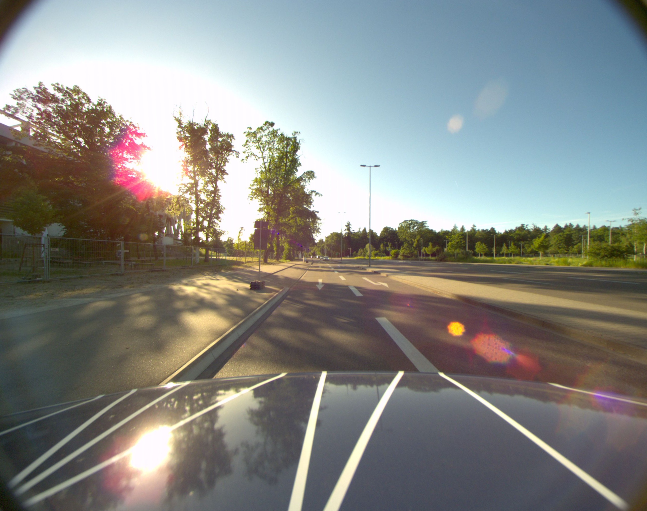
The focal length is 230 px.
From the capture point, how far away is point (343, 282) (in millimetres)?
14024

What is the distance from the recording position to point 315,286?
12.6 metres

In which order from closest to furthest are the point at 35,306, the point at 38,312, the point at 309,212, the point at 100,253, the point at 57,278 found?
the point at 38,312, the point at 35,306, the point at 57,278, the point at 100,253, the point at 309,212

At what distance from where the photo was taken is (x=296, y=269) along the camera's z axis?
2642 centimetres

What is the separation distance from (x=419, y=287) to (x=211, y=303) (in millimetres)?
8458

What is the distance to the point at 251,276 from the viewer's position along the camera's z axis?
16526 millimetres

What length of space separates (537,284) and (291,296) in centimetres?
1209

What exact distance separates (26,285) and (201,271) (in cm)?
883

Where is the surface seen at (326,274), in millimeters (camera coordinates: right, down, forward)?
(135, 1457, 20076)

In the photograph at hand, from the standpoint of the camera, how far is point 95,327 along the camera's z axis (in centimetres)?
481

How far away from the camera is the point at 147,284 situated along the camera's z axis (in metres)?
10.9

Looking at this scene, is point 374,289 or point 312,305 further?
point 374,289

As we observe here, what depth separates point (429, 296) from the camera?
8714mm

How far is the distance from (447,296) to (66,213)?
1292 inches

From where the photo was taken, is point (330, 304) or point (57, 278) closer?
point (330, 304)

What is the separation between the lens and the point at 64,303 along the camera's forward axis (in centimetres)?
701

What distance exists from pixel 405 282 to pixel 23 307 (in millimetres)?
13841

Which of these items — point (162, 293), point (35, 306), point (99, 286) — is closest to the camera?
point (35, 306)

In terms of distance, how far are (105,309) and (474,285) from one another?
1449cm

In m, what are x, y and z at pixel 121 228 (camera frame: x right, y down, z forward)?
(-22.53, -3.24, 25.18)

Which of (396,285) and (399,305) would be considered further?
(396,285)

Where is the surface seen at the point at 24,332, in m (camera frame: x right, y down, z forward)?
(-5.82, 1.45, 4.40)

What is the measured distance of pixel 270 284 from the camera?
42.9ft
